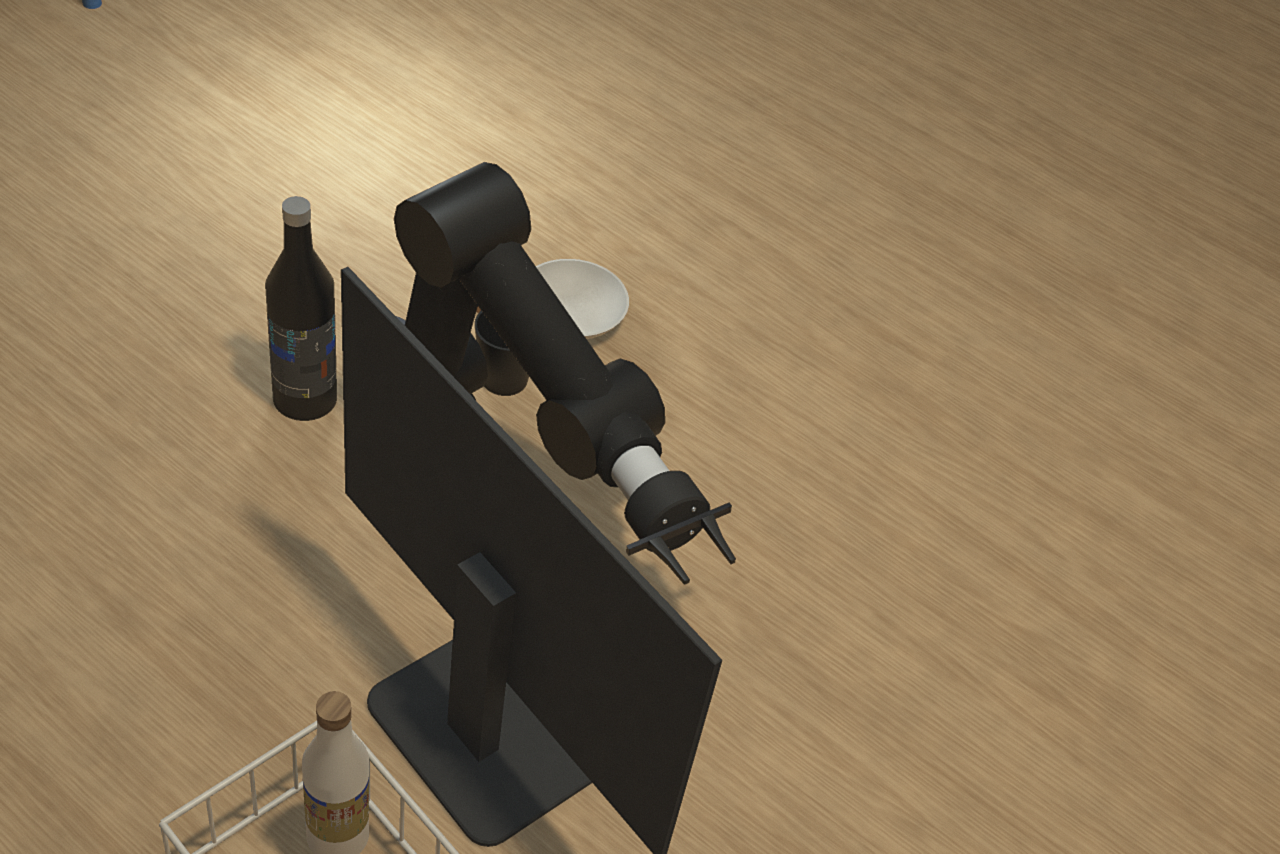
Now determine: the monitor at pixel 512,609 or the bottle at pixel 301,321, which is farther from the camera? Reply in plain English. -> The bottle is more distant.
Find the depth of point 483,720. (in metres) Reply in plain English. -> 1.56 m or so.
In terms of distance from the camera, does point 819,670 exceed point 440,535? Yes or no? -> Yes
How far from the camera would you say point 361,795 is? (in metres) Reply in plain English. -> 1.47 m, roughly.
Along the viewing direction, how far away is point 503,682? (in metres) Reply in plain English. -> It's about 1.53 m away.
